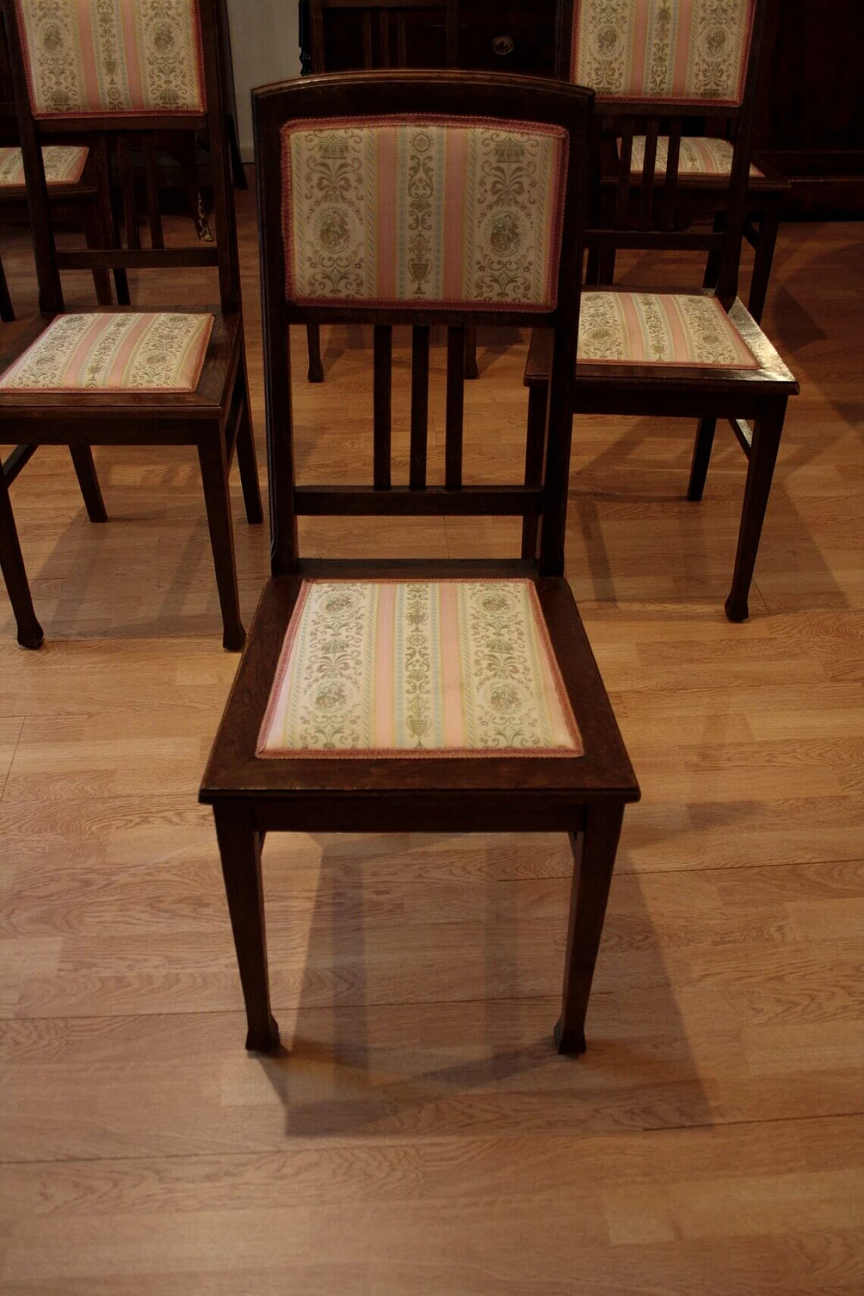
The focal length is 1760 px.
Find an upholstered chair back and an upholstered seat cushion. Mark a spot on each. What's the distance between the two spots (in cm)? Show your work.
Upholstered chair back: pixel (424, 211), depth ≈ 196.8 cm
Upholstered seat cushion: pixel (418, 673), depth ≈ 198.2 cm
Gap across the image ≈ 51.6 cm
Depth gap = 198.2 - 196.8 = 1.4 cm
Distance = √(gap across the image² + depth gap²) = √(51.6² + 1.4²) = 51.6 cm
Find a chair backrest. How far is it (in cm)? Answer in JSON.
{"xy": [420, 262], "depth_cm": 200.0}
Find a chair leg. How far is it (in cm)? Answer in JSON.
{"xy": [586, 918], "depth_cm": 197.6}
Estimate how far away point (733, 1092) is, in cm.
207.3
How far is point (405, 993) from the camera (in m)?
2.189
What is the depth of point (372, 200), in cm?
196.1
